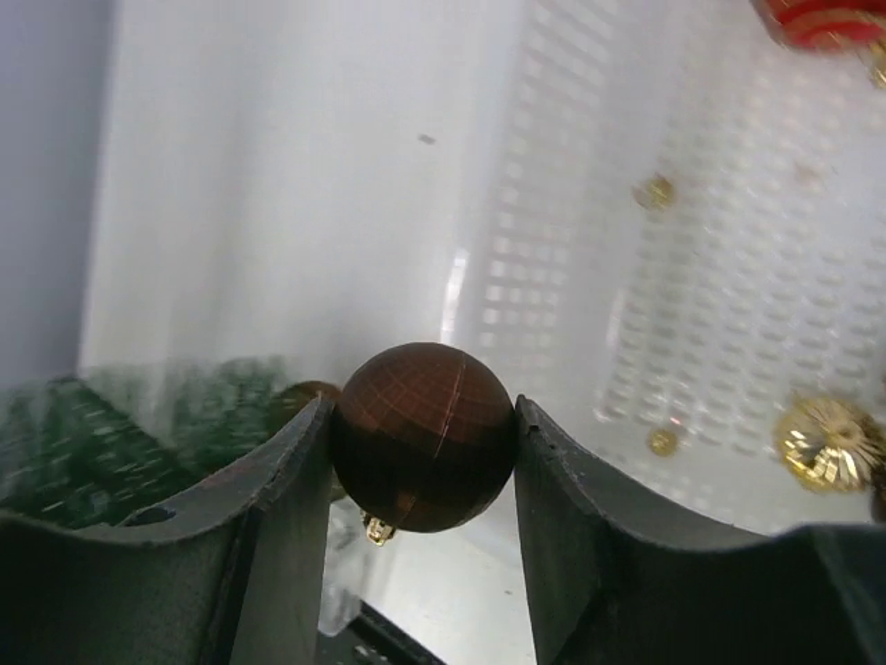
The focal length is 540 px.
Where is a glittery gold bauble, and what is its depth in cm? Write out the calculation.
Location: (828, 442)
Opposite edges: (798, 478), (863, 412)
Size in pixels = √((863 − 798)² + (478 − 412)²) = 93 px
Physical size ≈ 4.0 cm
Distance from the camera = focal length × physical size / size in pixels = 540 × 4.0 / 93 = 23.2 cm
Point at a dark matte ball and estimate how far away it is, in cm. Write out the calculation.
Location: (422, 446)
Opposite edges: (424, 342), (424, 531)
Size in pixels = 531 − 342 = 189 px
Physical size ≈ 4.6 cm
Distance from the camera = focal length × physical size / size in pixels = 540 × 4.6 / 189 = 13.1 cm
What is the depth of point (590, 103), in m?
0.29
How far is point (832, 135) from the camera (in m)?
0.23
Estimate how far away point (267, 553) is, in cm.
7.5
